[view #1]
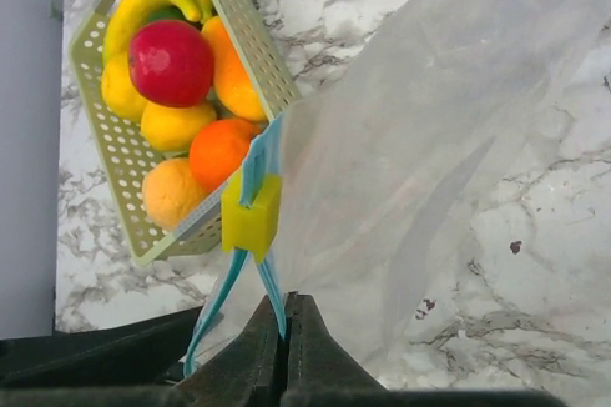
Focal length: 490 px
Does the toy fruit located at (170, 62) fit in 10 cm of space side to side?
Yes
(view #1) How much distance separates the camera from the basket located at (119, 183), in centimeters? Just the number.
50.4
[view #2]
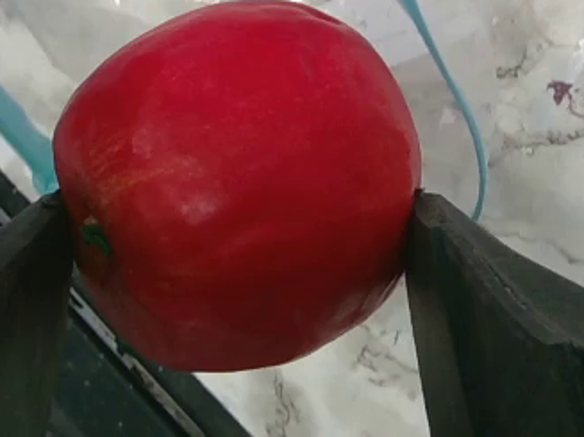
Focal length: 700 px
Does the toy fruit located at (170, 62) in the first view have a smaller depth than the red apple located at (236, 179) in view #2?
No
